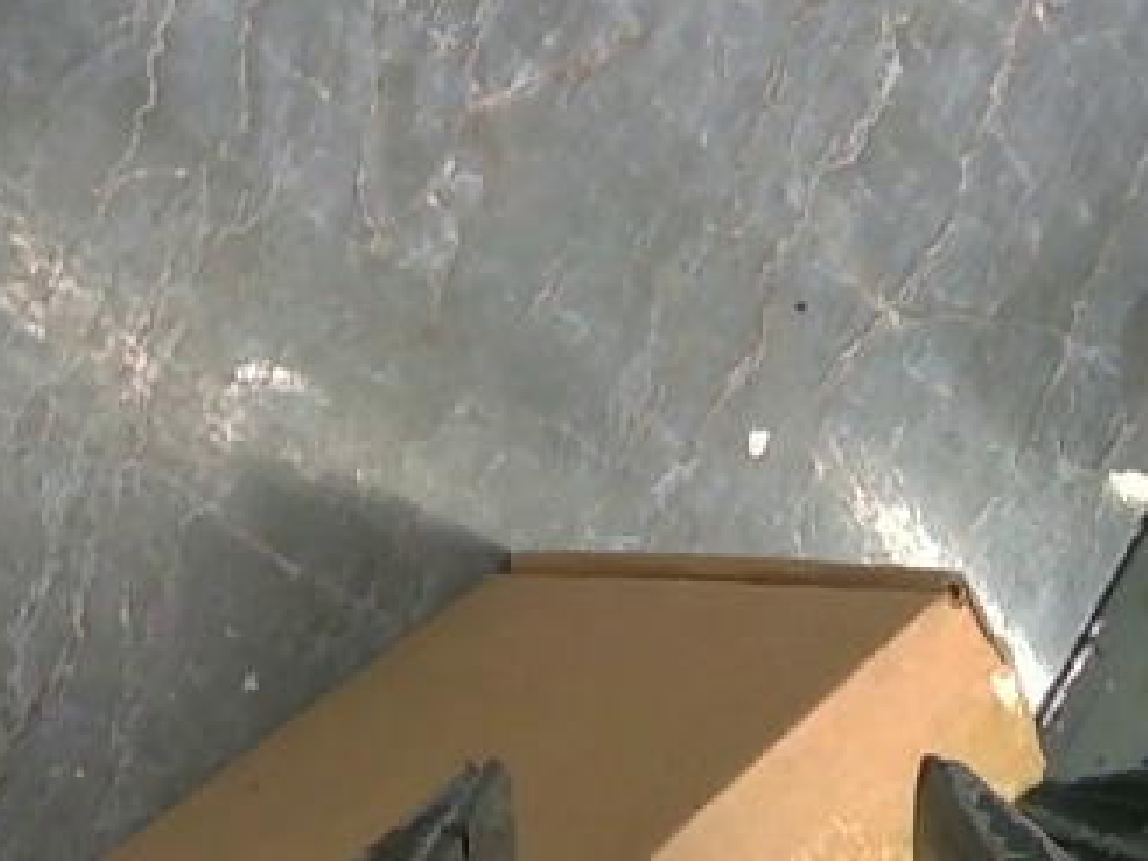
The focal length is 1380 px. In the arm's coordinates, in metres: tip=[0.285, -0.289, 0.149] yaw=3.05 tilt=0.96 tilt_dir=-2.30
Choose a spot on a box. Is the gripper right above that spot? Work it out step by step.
Box: at (712, 729)
Where the gripper would land: (228, 633)
Gap right in the picture ≈ 0.026 m
Gap up in the picture ≈ -0.003 m
Picture right, in the arm's axes = (cos(yaw), sin(yaw)) = (cos(3.05), sin(3.05)) = (-0.996, 0.091)
Picture up, in the arm's axes = (-sin(yaw), cos(yaw)) = (-0.091, -0.996)
Move = gap right × picture right + gap up × picture up = 0.026 × (-0.996, 0.091) + (-0.003) × (-0.091, -0.996) = (-0.026, 0.005) m
Target = tip + move = (0.285, -0.289) + (-0.026, 0.005) = (0.259, -0.284) m
Distance to move = √((-0.026)² + 0.005²) = 0.026 m
Lined up (within 0.02 m)? 0.026 ≥ 0.02, so no
